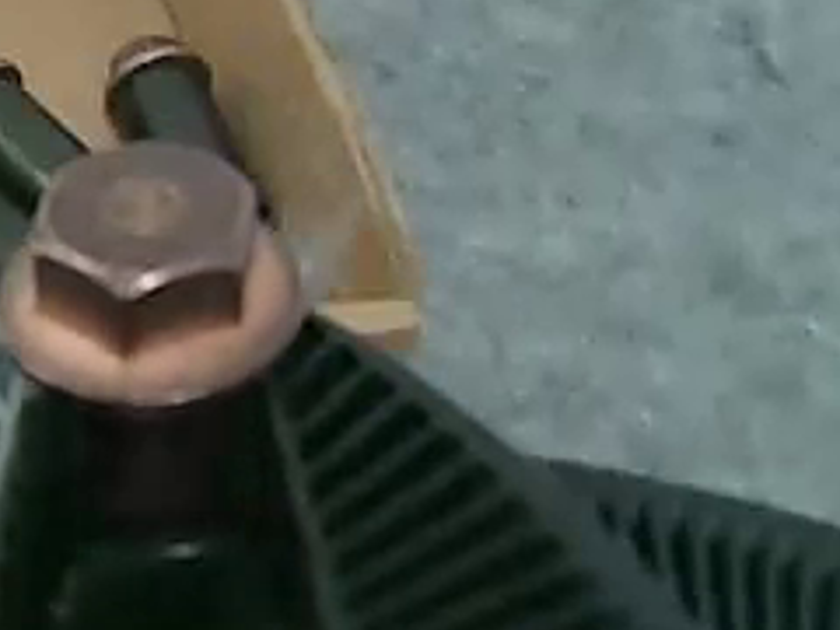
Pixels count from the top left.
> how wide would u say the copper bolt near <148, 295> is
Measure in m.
0.02 metres
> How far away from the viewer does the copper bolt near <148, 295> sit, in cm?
11 centimetres
